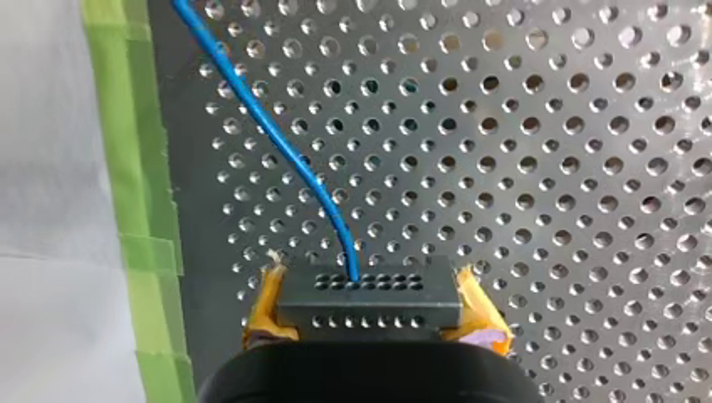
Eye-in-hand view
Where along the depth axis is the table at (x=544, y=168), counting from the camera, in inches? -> It's roughly 10 inches from the lens.
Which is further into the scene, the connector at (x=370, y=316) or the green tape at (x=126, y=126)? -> The more distant is the green tape.
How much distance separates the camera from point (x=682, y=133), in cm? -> It's about 24 centimetres away.
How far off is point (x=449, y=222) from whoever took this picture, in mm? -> Its depth is about 280 millimetres.
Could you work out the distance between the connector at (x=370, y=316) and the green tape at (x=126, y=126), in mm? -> That's roughly 244 millimetres.
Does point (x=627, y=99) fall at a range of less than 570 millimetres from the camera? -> yes
